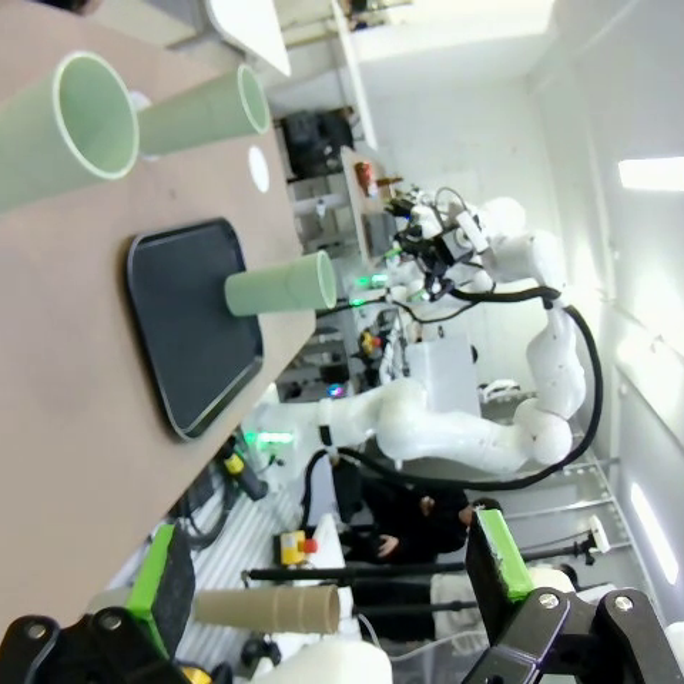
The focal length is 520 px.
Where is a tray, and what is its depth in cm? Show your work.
Position in the image: (194, 321)
Endpoints: (173, 229), (218, 414)
Size in the image = √((218 - 173)² + (414 - 229)²) = 190 px
Actual size ≈ 26.1 cm
Depth = focal length × actual size / size in the image = 520 × 26.1 / 190 = 71.4 cm
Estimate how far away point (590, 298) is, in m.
4.266
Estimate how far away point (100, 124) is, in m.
0.323
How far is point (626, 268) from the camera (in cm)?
339.5
